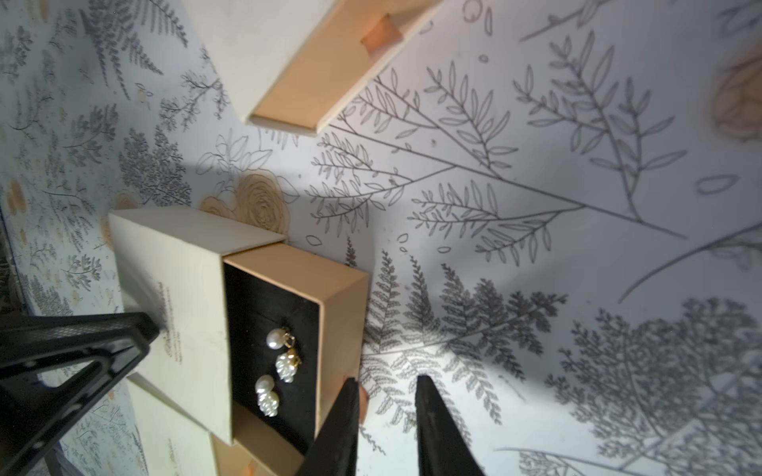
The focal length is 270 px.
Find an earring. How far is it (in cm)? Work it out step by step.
Position in the image: (268, 400)
Endpoints: (262, 376), (272, 416)
Span in pixels = sqrt((272 - 262)^2 + (416 - 376)^2) = 41 px
Actual span ≈ 1.9 cm
Distance = focal length * actual span / span in pixels = 270 * 1.9 / 41 = 12.5 cm
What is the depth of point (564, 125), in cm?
7.7
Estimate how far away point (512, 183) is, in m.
0.086
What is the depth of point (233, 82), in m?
0.082
